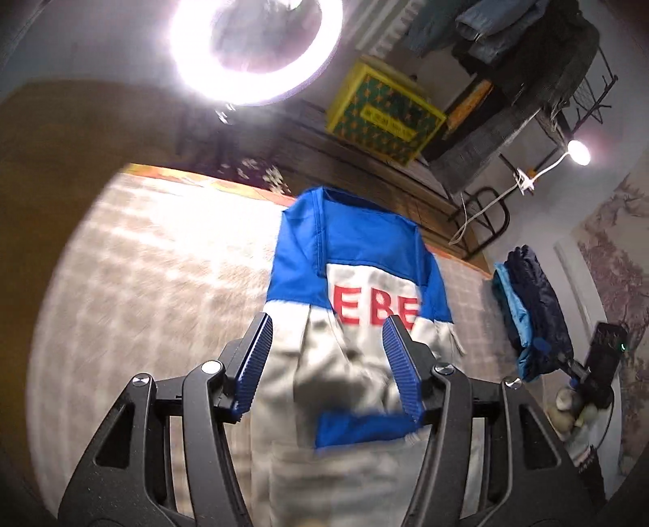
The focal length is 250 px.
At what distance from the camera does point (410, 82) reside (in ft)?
2.221

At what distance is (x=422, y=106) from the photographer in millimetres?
672

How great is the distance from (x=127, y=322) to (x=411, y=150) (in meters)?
0.921

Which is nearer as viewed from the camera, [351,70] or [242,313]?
[242,313]

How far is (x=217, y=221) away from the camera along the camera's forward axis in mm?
312

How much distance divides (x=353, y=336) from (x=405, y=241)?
0.687 ft

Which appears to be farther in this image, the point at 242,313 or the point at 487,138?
the point at 487,138

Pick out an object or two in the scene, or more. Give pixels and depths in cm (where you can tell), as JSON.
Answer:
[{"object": "plaid bed cover", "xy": [154, 276], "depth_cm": 23.6}, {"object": "ring light", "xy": [256, 45]}, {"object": "yellow-green box", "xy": [385, 118], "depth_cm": 71.8}]

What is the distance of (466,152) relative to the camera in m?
0.687

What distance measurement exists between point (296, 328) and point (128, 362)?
180mm

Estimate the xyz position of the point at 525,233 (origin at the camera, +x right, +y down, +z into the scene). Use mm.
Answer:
(1269, -135, 1212)

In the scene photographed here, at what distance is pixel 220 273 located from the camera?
275 mm

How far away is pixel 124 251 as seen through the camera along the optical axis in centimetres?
23.2

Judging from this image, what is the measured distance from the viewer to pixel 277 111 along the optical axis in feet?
2.456

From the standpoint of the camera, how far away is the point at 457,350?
32.4cm

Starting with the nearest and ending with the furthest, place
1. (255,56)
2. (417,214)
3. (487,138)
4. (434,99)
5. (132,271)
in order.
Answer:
1. (132,271)
2. (255,56)
3. (487,138)
4. (434,99)
5. (417,214)

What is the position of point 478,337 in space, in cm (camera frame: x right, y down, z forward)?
(30.3, 16.5, 41.0)

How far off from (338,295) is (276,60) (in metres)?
0.398
